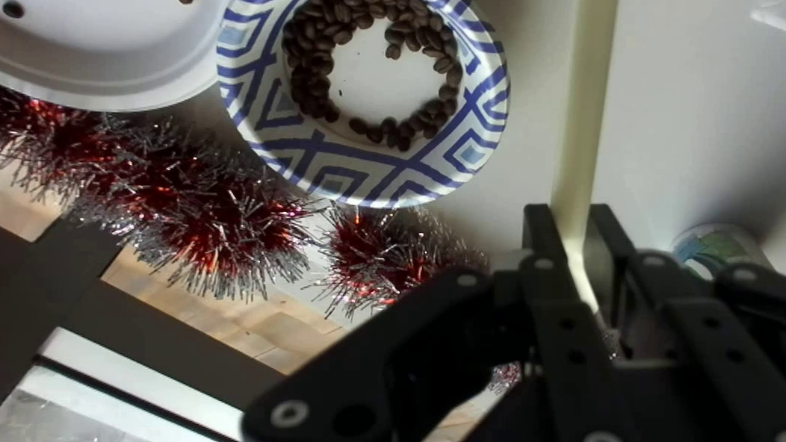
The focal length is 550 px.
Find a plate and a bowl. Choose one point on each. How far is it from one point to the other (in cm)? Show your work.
Plate: at (107, 48), depth: about 30.5 cm
Bowl: at (356, 172), depth: about 32.8 cm
Difference across the image: about 15.1 cm
Depth difference = 32.8 - 30.5 = 2.3 cm
Total distance = sqrt(difference across the image^2 + depth difference^2) = sqrt(15.1^2 + 2.3^2) = 15.3 cm
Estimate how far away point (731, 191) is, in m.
0.35
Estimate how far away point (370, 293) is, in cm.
37.0
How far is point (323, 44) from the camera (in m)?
0.29
